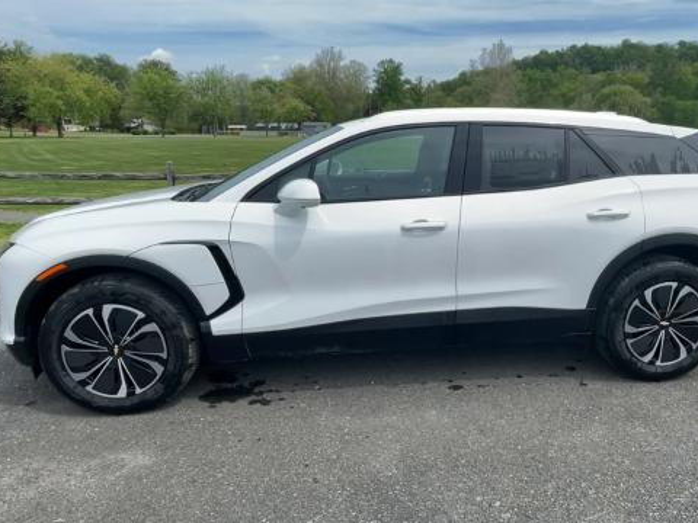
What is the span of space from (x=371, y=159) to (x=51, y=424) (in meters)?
2.26

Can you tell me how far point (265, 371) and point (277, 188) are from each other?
1.28 meters

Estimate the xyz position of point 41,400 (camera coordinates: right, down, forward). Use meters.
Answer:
(-1.77, 0.80, 3.53)

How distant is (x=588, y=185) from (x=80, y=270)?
287 cm

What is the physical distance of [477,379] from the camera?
11.9ft

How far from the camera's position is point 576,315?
11.3ft

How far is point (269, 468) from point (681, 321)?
8.34 ft

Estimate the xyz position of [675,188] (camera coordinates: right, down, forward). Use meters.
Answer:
(1.95, -0.44, 3.41)

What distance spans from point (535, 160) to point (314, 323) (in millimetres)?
1591

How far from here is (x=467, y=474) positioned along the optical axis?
2629 mm

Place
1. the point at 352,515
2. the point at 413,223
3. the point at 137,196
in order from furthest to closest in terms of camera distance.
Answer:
the point at 137,196
the point at 413,223
the point at 352,515

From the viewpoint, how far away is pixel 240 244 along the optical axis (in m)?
3.19

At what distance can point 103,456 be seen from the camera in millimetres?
2908

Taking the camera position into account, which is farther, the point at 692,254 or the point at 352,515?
the point at 692,254

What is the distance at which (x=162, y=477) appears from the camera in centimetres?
272

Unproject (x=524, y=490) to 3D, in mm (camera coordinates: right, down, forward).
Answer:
(755, 987, 2499)

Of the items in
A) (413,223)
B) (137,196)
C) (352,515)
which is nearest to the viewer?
(352,515)

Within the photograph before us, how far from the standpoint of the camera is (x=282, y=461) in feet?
9.22

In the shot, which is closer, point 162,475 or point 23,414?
point 162,475

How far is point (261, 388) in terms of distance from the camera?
361cm

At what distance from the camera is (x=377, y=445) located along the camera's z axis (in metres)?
2.91

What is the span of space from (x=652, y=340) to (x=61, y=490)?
3211 mm

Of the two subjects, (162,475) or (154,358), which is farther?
(154,358)
